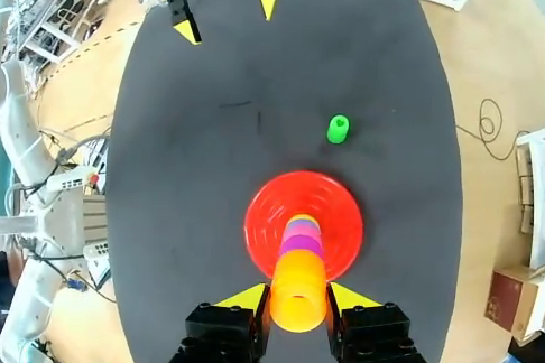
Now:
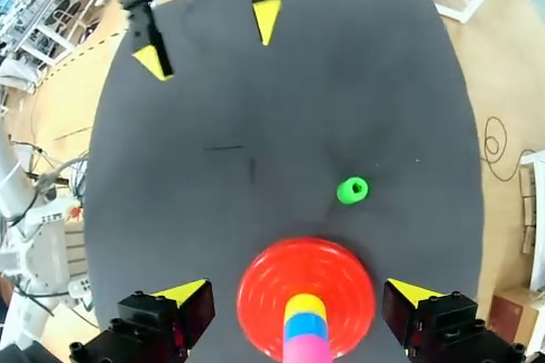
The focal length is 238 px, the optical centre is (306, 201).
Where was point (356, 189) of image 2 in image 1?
[338, 124]
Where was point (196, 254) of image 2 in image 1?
[208, 191]
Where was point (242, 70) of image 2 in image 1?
[250, 44]
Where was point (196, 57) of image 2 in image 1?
[210, 36]
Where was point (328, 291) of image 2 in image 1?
[320, 215]
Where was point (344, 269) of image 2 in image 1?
[334, 194]
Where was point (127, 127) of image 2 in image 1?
[149, 93]
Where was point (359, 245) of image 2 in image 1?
[347, 178]
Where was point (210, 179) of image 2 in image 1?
[222, 128]
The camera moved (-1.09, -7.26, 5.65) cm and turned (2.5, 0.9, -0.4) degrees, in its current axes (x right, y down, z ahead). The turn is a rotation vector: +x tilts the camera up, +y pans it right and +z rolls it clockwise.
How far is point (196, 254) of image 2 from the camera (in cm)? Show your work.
In image 1: (208, 191)
Lens distortion: too large to triangulate
Depth ≈ 28.7 cm
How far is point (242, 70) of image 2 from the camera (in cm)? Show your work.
In image 1: (250, 44)
Lens distortion: too large to triangulate
Depth ≈ 29.4 cm
